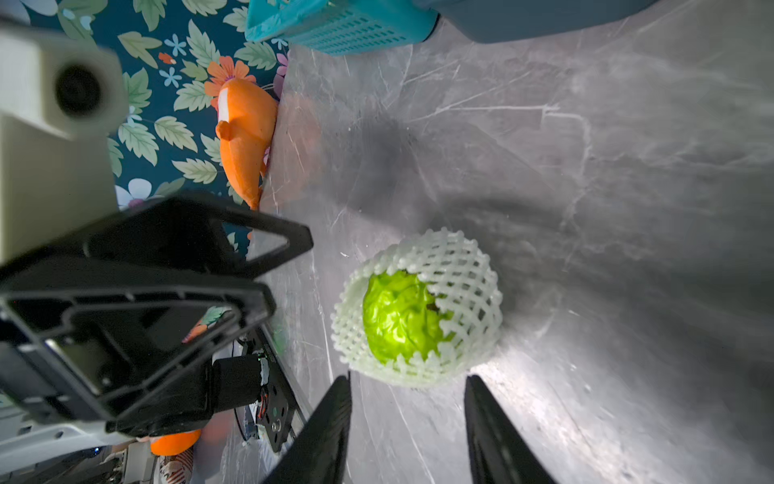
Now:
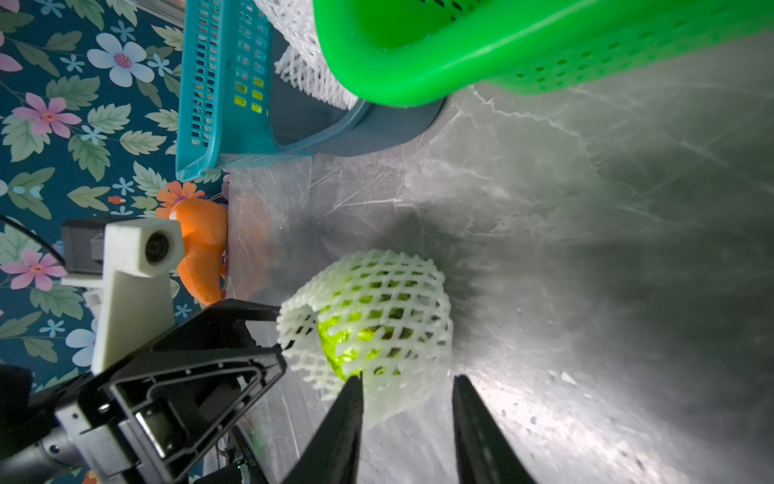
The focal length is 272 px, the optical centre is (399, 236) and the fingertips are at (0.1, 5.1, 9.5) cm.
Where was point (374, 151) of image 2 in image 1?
[526, 39]
